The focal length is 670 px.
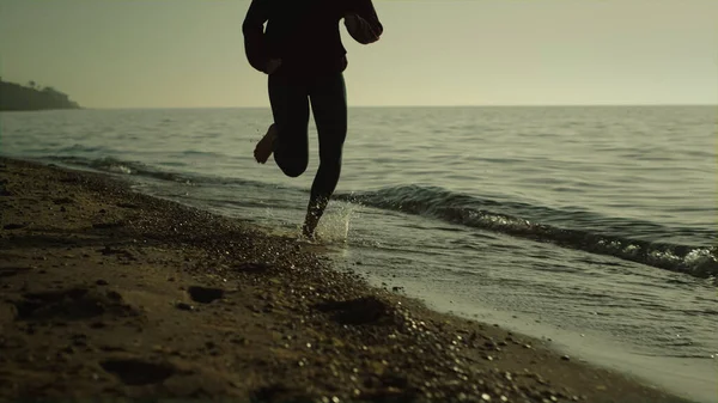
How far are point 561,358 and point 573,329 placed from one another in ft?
2.18

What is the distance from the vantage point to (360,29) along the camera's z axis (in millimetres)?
4559

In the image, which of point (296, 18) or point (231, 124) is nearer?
point (296, 18)

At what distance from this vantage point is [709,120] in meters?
56.0

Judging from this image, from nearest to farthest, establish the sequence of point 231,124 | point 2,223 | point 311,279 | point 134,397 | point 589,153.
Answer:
point 134,397 → point 311,279 → point 2,223 → point 589,153 → point 231,124

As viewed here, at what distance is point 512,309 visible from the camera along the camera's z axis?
3668 millimetres

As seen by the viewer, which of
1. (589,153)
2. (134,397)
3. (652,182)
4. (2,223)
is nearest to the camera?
(134,397)

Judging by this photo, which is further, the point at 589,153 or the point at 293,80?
the point at 589,153

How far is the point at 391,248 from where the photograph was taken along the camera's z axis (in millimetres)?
5375

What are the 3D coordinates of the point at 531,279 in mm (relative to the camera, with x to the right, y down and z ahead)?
(1172, 527, 4543)

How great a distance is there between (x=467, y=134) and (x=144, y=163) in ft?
61.9

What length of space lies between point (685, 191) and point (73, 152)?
15.0 metres

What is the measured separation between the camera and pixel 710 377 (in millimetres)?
2803

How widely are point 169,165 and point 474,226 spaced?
30.3 feet

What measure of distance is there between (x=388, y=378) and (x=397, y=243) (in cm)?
355

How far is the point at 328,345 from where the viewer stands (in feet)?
7.68

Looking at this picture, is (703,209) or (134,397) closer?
(134,397)

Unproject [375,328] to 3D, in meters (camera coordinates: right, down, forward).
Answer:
(0.06, 0.50, 2.62)

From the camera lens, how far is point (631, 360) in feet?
9.55

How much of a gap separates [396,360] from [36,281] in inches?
58.6

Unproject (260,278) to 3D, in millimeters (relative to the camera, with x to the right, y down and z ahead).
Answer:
(-486, 377, 3299)

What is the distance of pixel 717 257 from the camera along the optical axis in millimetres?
5625

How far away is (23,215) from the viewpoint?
4648mm
